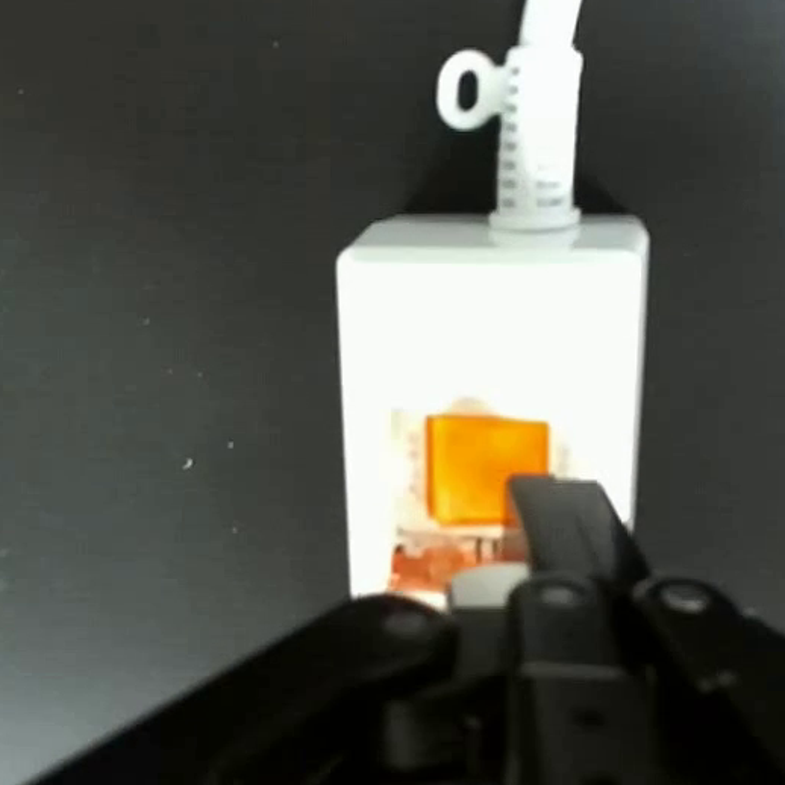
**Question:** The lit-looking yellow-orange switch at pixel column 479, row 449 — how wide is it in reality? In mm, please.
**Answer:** Best guess: 20 mm.

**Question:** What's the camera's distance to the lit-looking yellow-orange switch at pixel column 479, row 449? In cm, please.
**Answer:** It's 18.7 cm away.

